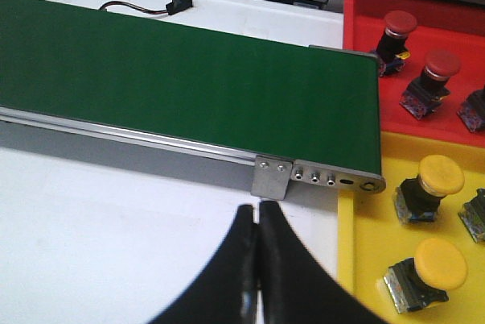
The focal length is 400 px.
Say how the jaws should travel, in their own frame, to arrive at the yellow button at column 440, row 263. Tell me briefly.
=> Should be 12.9 cm right, 12.3 cm down and 13.8 cm forward.
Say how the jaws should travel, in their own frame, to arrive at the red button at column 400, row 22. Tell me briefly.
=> Should be 16.3 cm right, 2.1 cm up and 37.6 cm forward.
